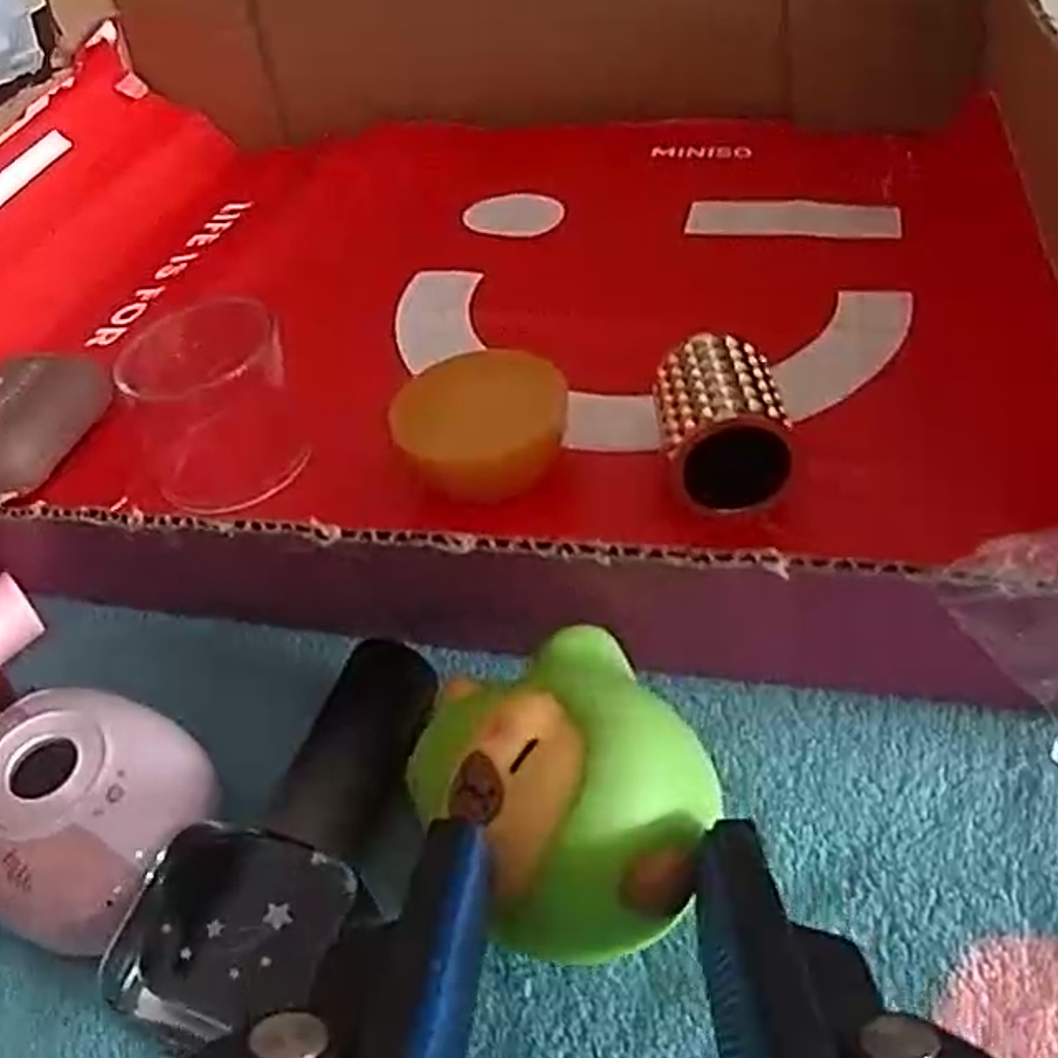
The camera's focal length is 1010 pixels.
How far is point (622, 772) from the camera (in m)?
0.120
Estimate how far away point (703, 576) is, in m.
0.136
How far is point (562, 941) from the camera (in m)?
0.120
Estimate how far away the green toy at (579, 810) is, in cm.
12.8
